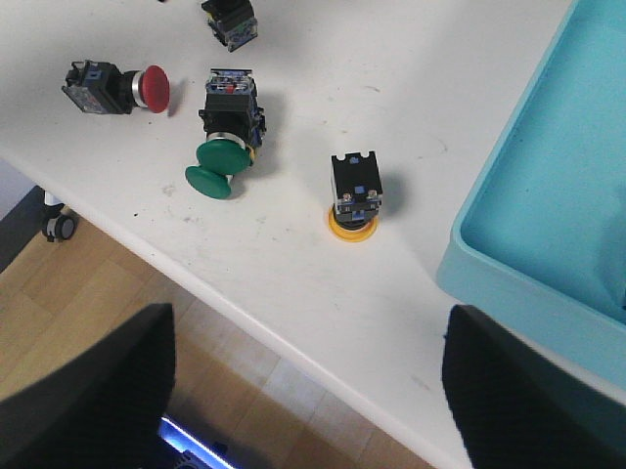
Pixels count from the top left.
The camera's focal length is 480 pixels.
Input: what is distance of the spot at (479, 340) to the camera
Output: Around 9.7 cm.
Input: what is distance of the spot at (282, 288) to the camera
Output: Around 35.6 cm.
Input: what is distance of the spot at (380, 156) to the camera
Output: Around 39.8 cm.
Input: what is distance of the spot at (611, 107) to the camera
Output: Around 40.1 cm.
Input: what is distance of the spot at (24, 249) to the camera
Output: Around 116.0 cm.
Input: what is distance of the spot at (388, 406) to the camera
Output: Around 32.5 cm.
